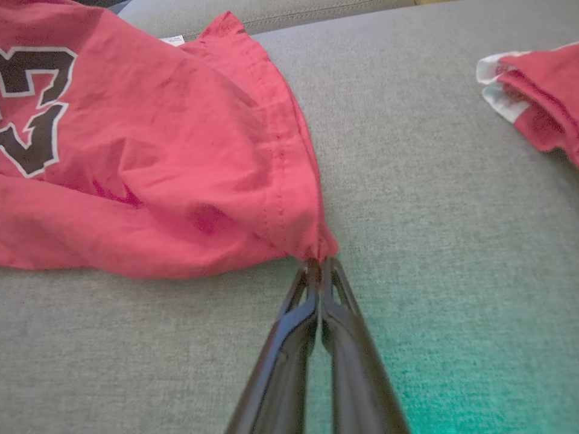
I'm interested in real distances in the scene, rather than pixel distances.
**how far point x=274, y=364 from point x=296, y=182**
2.8 in

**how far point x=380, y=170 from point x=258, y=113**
2.9 in

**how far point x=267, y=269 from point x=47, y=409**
3.8 in

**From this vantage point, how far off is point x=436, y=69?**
7.1 in

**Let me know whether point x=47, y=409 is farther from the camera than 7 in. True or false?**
false

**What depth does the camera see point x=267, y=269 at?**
4.8 in

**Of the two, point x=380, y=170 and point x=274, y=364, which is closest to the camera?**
point x=274, y=364

